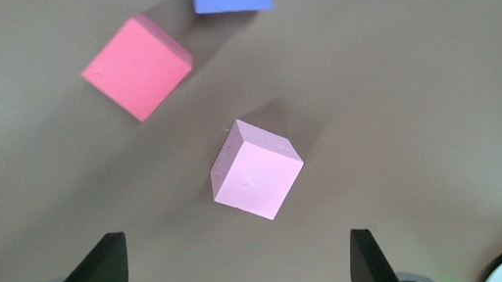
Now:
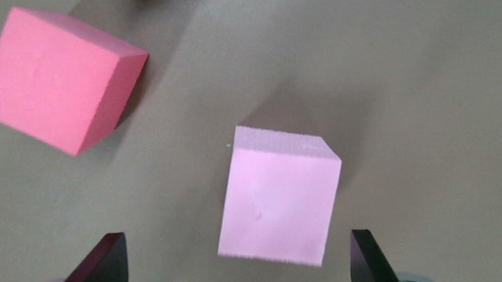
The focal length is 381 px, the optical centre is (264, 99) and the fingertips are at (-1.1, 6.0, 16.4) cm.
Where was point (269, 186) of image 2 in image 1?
[256, 167]
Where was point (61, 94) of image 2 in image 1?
[145, 81]
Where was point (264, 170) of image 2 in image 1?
[255, 157]
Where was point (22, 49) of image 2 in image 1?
[128, 46]
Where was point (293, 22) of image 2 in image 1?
[293, 60]
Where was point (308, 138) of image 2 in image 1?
[281, 139]
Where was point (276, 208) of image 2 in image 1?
[256, 181]
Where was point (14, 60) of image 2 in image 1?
[120, 51]
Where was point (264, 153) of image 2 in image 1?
[259, 147]
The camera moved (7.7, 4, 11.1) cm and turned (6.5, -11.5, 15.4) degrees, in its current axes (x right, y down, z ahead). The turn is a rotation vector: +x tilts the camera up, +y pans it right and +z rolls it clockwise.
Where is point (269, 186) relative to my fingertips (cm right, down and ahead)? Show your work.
In image 1: (256, 167)
Lens distortion: small
Without the rotation = (256, 167) rotated by (-6.5, 11.5, -15.4) degrees = (359, 203)
Disparity in x = 359 − 269 = 90 px
Pixels from centre = 359 − 264 = 95 px
Depth = (focal length × move right − pixels from centre × move ahead) ÷ disparity = (381 × 7.7 − 95 × 11.1) ÷ 90 = (2933.7 − 1054.5) ÷ 90 = 1879.2 ÷ 90 = 20.9 cm
Right of the camera = (x − centre x) × depth ÷ focal length = (269 − 264) × 20.9 ÷ 381 = 0.3 cm
Down from the camera = (y − centre y) × depth ÷ focal length = (186 − 99) × 20.9 ÷ 381 = 4.8 cm
From the fingertips = (right, down, depth) − fingertips = (0.3, 4.8, 20.9) − (-1.1, 6.0, 16.4) = (1.4, -1.2, 4.5) cm
Would the fingertips close on that exact spot? no
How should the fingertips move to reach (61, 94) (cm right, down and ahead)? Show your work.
In image 1: (145, 81)
Lens distortion: small
Without the rotation = (145, 81) rotated by (-6.5, 11.5, -15.4) degrees = (229, 145)
Disparity in x = 229 − 61 = 168 px
Pixels from centre = 229 − 264 = -35 px
Depth = (focal length × move right − pixels from centre × move ahead) ÷ disparity = (381 × 7.7 − (-35) × 11.1) ÷ 168 = (2933.7 − (-388.5)) ÷ 168 = 3322.2 ÷ 168 = 19.8 cm
Right of the camera = (x − centre x) × depth ÷ focal length = (61 − 264) × 19.8 ÷ 381 = -10.5 cm
Down from the camera = (y − centre y) × depth ÷ focal length = (94 − 99) × 19.8 ÷ 381 = -0.3 cm
From the fingertips = (right, down, depth) − fingertips = (-10.5, -0.3, 19.8) − (-1.1, 6.0, 16.4) = (-9.4, -6.3, 3.4) cm
Would the fingertips close on that exact spot? no
